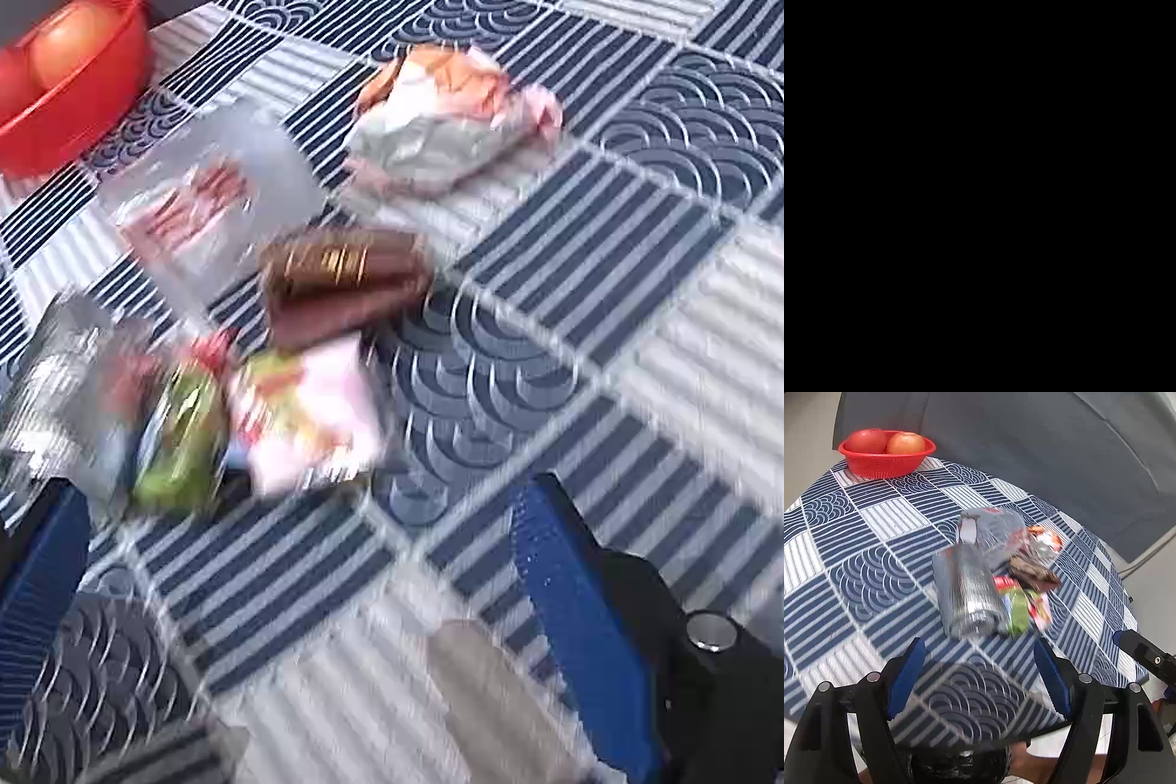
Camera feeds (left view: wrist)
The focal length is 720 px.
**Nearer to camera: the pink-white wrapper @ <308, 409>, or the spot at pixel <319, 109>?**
the pink-white wrapper @ <308, 409>

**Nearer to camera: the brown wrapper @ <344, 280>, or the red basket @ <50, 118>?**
the brown wrapper

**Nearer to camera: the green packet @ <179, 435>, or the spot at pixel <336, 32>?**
the green packet @ <179, 435>

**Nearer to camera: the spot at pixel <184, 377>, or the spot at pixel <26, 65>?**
the spot at pixel <184, 377>

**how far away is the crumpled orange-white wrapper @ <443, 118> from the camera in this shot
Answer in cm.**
approx. 26.8 centimetres

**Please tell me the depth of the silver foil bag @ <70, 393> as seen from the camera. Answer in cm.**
approx. 23.9 centimetres

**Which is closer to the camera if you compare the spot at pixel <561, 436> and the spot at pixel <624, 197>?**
the spot at pixel <561, 436>

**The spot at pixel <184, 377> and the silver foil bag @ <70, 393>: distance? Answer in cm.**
approx. 4.3 centimetres

